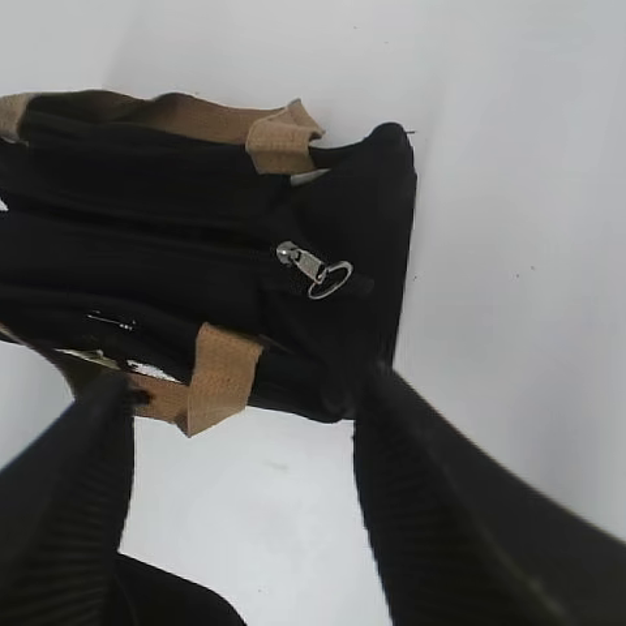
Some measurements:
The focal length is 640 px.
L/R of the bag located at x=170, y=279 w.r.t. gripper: left
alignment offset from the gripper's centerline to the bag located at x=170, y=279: left 1.1 in; down 1.1 in
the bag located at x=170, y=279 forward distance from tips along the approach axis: 5.4 in
